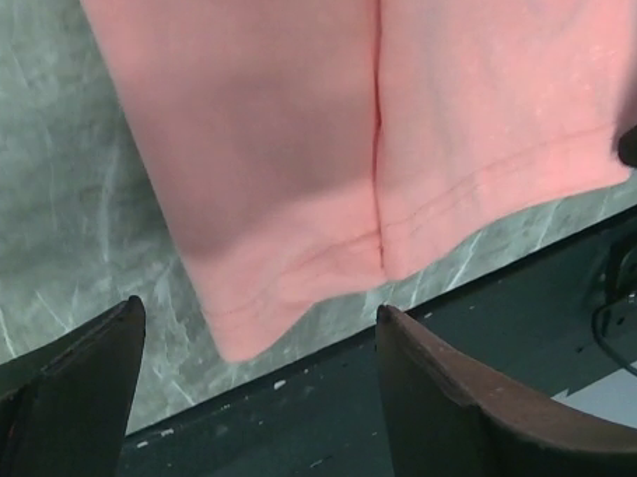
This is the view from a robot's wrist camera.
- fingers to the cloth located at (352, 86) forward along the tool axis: 0.084 meters.
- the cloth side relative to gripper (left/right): Right.
